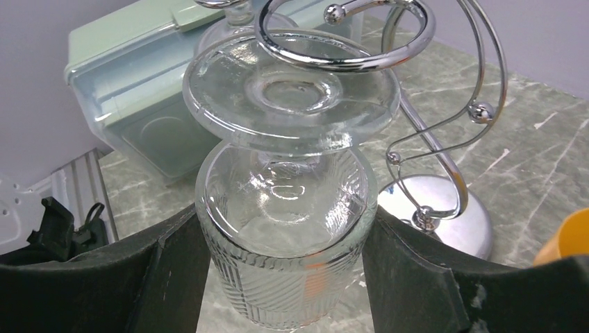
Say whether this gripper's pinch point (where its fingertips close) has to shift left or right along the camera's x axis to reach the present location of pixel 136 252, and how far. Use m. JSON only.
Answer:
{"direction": "left", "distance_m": 0.037}

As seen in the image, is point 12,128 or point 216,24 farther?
point 12,128

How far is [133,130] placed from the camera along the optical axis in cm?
39.4

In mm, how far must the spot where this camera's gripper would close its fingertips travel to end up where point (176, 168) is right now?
394

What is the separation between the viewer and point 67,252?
0.362 m

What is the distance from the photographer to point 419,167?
445 mm

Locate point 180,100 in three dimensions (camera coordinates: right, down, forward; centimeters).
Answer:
(-15.9, -8.5, 40.0)

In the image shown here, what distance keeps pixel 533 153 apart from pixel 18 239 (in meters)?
0.642

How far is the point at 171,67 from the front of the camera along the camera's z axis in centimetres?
41.6

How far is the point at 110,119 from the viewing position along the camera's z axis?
1.228 feet

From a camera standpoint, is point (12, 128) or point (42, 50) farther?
point (12, 128)

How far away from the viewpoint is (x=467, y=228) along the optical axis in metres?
0.370

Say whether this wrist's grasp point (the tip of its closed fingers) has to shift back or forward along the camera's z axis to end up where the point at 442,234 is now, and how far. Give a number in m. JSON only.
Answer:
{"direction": "forward", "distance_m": 0.225}

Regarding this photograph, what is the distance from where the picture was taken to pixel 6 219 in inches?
11.95

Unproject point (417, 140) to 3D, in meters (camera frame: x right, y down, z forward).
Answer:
(0.186, -0.039, 0.475)

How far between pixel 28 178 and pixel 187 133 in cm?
41.3

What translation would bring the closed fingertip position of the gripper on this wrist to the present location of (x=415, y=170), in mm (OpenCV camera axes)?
(177, -11, 295)

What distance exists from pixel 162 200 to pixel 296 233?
1.578 feet

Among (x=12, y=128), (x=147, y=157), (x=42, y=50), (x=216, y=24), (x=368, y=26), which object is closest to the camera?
(x=216, y=24)

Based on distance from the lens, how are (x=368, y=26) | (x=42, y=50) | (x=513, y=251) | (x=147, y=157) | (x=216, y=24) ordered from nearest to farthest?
(x=513, y=251)
(x=216, y=24)
(x=147, y=157)
(x=42, y=50)
(x=368, y=26)

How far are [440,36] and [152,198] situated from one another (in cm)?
64.0

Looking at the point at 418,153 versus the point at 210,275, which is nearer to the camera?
the point at 210,275

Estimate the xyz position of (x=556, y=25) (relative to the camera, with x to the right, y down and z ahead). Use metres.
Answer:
(0.382, -0.209, 0.445)

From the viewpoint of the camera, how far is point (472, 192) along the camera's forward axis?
0.400 meters

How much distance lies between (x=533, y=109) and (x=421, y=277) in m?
0.532

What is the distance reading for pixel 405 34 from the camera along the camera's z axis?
65.5cm

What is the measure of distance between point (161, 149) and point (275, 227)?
0.403m
